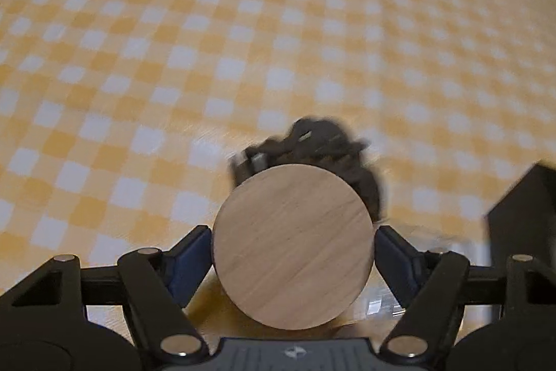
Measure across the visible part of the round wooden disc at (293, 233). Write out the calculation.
Physical size ≈ 5.9 cm
Edges: (293, 164), (293, 329)
Apparent size = 329 − 164 = 165 px
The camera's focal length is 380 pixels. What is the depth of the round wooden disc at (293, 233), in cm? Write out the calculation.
Depth = focal length × physical size / apparent size = 380 × 5.9 / 165 = 13.6 cm
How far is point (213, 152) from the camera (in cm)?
24.1
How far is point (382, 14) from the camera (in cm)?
36.1
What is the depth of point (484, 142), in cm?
29.8
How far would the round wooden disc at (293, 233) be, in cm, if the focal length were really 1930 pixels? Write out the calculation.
Depth = focal length × physical size / apparent size = 1930 × 5.9 / 165 = 69.0 cm
